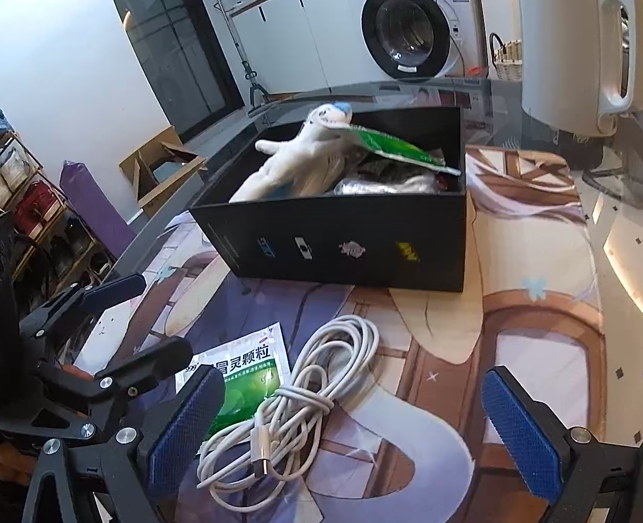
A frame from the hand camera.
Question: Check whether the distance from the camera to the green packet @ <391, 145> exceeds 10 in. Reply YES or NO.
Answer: NO.

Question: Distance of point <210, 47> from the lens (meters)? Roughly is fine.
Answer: It's roughly 1.84 m from the lens.

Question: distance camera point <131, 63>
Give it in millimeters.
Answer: 1069 mm from the camera.

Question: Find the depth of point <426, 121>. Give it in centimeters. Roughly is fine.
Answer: It's roughly 21 cm from the lens.

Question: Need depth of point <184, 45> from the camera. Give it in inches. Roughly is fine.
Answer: Estimated at 67 in.

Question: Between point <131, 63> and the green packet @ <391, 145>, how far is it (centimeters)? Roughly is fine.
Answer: Looks like 159 cm.

